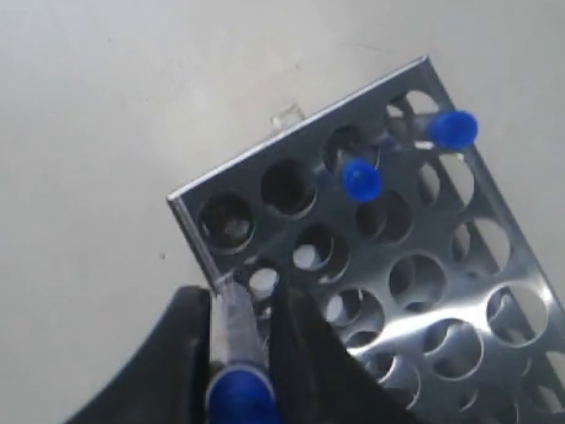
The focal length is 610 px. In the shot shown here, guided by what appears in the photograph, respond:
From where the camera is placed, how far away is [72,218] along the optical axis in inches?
11.79

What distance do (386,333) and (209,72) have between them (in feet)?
0.512

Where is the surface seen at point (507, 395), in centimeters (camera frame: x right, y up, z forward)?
(8.0, -6.5, 23.1)

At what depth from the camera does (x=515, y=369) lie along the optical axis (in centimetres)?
23.1

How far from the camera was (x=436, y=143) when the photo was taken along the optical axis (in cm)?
19.5

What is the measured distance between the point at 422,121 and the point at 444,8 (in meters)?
0.133

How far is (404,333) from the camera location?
22.8cm

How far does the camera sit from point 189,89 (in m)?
0.302

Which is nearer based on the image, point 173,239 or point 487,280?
point 487,280

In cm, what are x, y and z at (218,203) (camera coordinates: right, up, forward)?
(-2.3, 0.3, 22.2)

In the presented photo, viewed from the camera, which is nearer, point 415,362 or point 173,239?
point 415,362

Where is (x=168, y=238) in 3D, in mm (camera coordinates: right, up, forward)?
(-57, -13, 303)

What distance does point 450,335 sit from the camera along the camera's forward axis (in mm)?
231

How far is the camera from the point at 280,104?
30.6 cm

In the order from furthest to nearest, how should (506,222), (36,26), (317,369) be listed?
(36,26), (506,222), (317,369)

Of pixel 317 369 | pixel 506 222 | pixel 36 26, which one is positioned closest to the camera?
pixel 317 369

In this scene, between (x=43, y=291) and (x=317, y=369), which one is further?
(x=43, y=291)

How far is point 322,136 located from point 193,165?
0.331ft

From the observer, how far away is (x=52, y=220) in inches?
11.76

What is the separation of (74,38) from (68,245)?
0.105 metres

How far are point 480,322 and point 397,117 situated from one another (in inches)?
3.14

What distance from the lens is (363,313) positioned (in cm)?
23.0

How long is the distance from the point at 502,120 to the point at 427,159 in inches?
4.41
